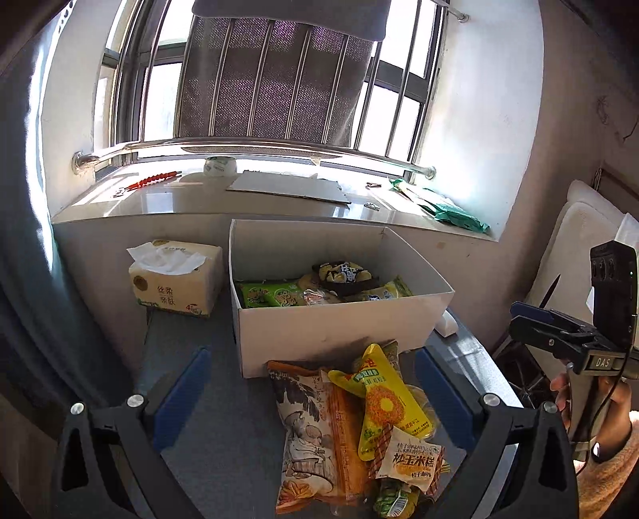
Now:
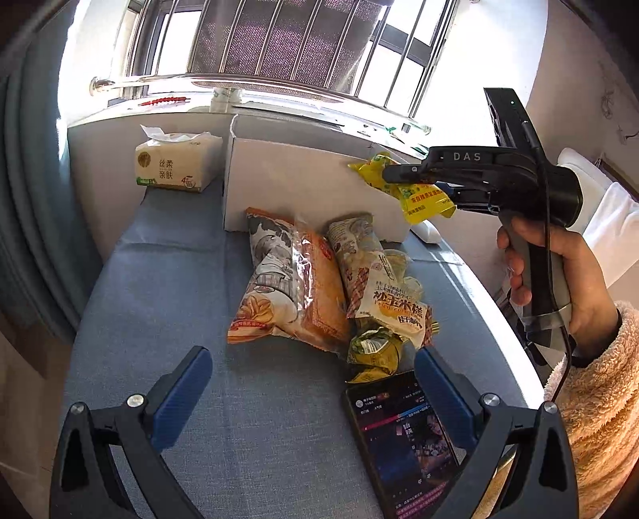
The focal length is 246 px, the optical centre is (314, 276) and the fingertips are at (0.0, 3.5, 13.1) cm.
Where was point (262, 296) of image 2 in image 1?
[301, 481]
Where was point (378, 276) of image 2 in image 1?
[399, 436]
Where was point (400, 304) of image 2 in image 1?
[415, 462]
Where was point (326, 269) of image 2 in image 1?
[353, 432]
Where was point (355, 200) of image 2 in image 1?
[375, 326]
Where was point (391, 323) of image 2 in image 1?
[406, 479]
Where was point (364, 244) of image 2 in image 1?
[386, 389]
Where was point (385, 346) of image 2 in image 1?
[404, 509]
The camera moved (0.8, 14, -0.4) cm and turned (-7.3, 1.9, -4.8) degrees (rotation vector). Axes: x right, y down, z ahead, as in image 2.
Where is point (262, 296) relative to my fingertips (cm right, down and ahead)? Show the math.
Match in image 1: (301, 481)
Lens distortion: too large to triangulate
Depth by eye ≈ 18.3 cm
Right of the camera = (x - centre x) * depth / focal length = (262 - 314) * 18.3 / 246 = -3.9 cm
Down from the camera = (y - centre y) * depth / focal length = (296 - 276) * 18.3 / 246 = 1.5 cm
From the fingertips = (right, down, depth) - fingertips = (-3.9, 1.5, 18.3) - (0.0, 3.5, 13.1) = (-3.9, -2.0, 5.2) cm
Would closing now pinch that exact spot? no
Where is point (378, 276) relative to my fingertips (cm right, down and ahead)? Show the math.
Match in image 1: (399, 436)
Lens distortion: too large to triangulate
Depth by eye ≈ 20.5 cm
Right of the camera ≈ 5.5 cm
Down from the camera ≈ 0.0 cm
From the fingertips = (right, down, depth) - fingertips = (5.5, 0.0, 20.5) - (0.0, 3.5, 13.1) = (5.5, -3.5, 7.4) cm
Would closing now pinch that exact spot? no
